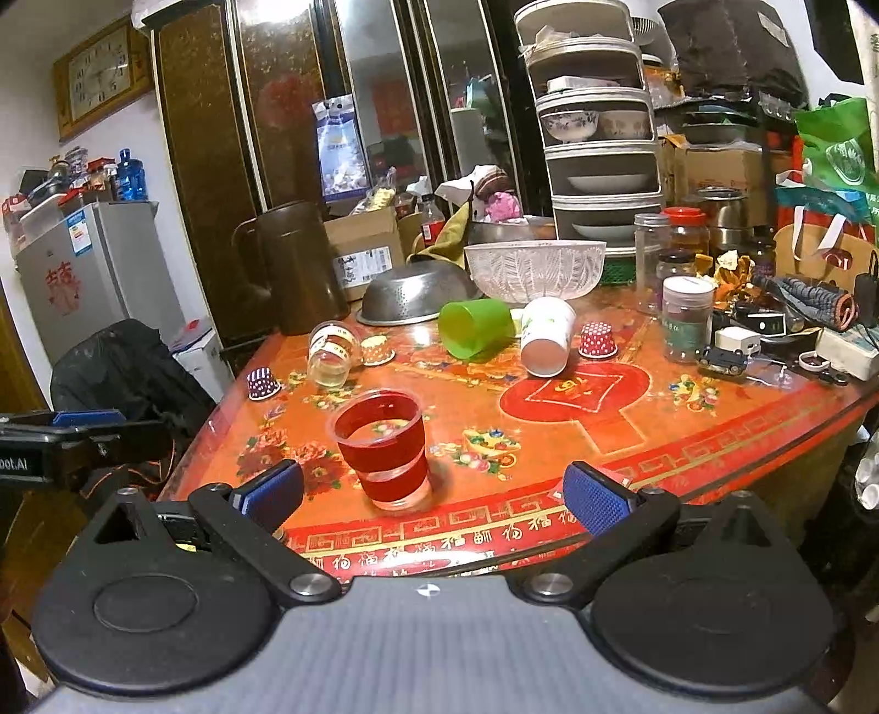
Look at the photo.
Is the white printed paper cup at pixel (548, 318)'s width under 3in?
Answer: Yes
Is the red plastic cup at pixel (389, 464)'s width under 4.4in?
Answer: Yes
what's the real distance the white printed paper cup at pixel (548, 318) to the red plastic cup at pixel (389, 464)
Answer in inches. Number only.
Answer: 10.0
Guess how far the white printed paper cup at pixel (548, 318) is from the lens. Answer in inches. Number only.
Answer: 17.3
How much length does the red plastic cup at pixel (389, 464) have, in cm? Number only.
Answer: 9.6
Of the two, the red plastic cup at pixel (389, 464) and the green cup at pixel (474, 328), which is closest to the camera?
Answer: red plastic cup
